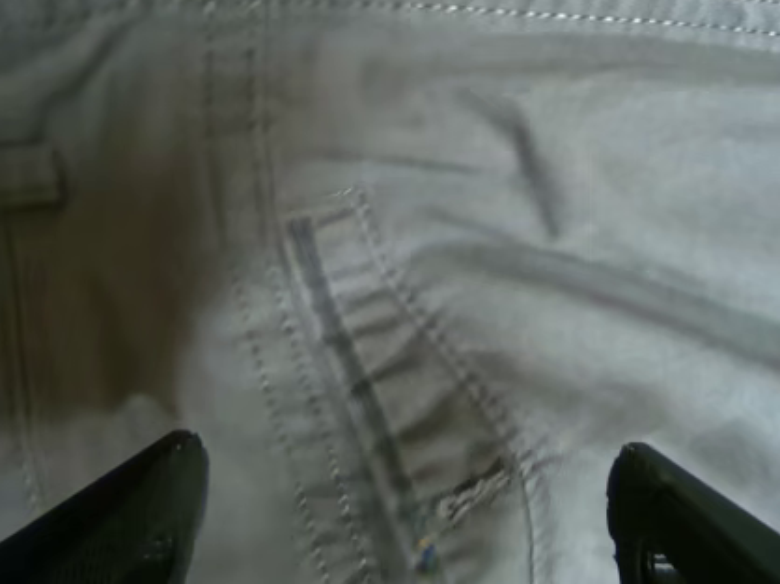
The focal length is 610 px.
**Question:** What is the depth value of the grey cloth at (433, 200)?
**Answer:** 14.4 cm

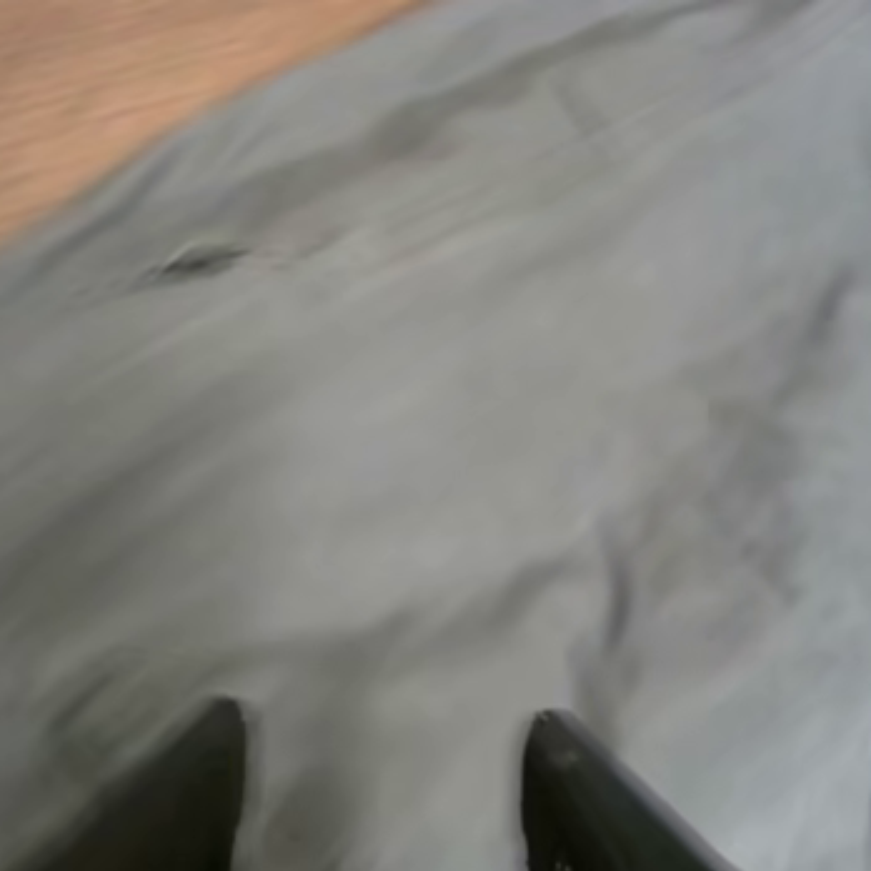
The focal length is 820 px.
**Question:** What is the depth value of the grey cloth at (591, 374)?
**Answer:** 24.5 cm

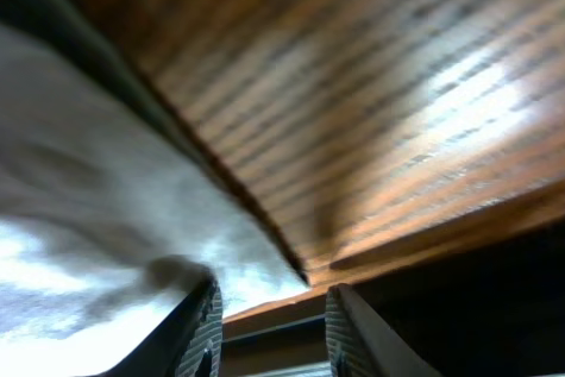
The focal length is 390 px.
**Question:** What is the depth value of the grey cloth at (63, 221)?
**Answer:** 6.6 cm

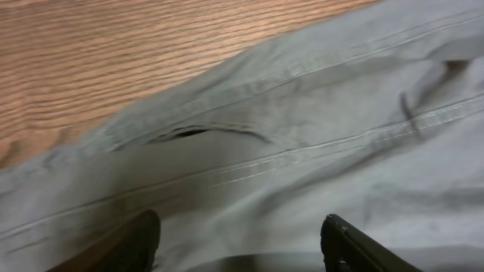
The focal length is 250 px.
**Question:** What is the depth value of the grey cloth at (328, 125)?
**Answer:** 18.8 cm

